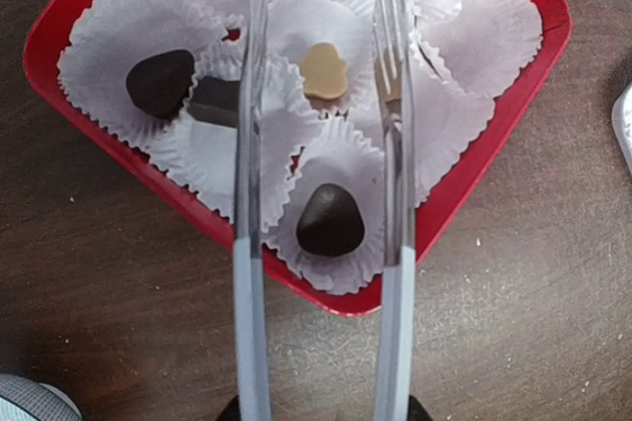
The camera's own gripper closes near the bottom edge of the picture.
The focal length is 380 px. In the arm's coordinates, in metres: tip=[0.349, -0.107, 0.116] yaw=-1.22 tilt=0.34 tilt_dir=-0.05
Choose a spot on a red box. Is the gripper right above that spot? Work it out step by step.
Red box: pixel (461, 163)
Going straight down, the gripper lands at: (295, 295)
Error right in the image ~ 0.072 m
Error up in the image ~ 0.069 m
Image right, in the arm's axes = (cos(yaw), sin(yaw)) = (cos(-1.22), sin(-1.22)) = (0.344, -0.939)
Image up, in the arm's axes = (-sin(yaw), cos(yaw)) = (0.939, 0.344)
Move = error right * image right + error up * image up = 0.072 * (0.344, -0.939) + 0.069 * (0.939, 0.344) = (0.090, -0.044) m
Target = tip + move = (0.349, -0.107) + (0.090, -0.044) = (0.439, -0.151) m
Distance to move = sqrt(0.090**2 + (-0.044)**2) = 0.100 m
Lined up (within 0.02 m)? 0.100 >= 0.02, so no
